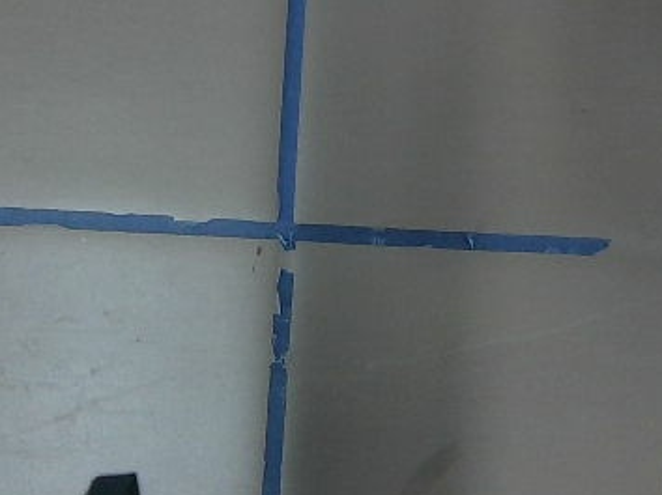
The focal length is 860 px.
Prompt: What's the distance from my viewpoint to the spot at (608, 178)? A rough figure will do.
Response: 49 cm

Prompt: How far does the spot at (214, 137) lie from the point of view of this shot? A rough figure will do.
Response: 48 cm

Prompt: Distance, the spot at (646, 42) to the spot at (608, 178)? A rough figure will do.
Response: 8 cm

Prompt: Give the depth of the spot at (646, 42) relative to the camera. A rough figure will do.
Response: 49 cm

Prompt: How far from the spot at (255, 311) is the spot at (214, 137)? A rough figure will do.
Response: 10 cm

